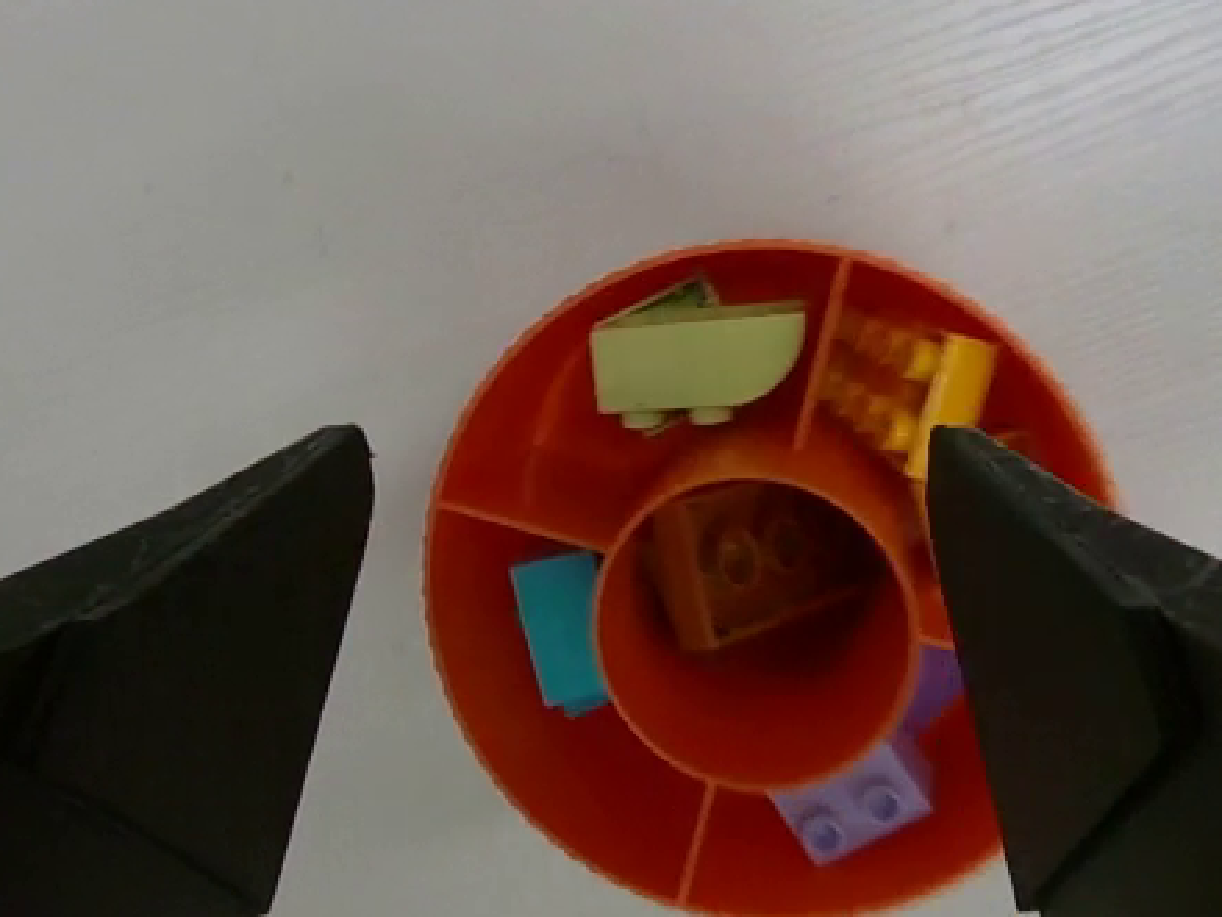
1. Turn the image upside down: which of the lime green lego seen at (665, 357) or the purple brick seen at (881, 796) would now appear lower?
the lime green lego
2. If a finger tracing straight across the picture must touch the purple brick seen at (881, 796) before the lime green lego seen at (665, 357), does it start from the left or right?
right
3. If a zoomed-in crop is centered on the purple brick seen at (881, 796) and I want it on the lime green lego seen at (665, 357) instead, which way do I slide the crop, right or left?
left
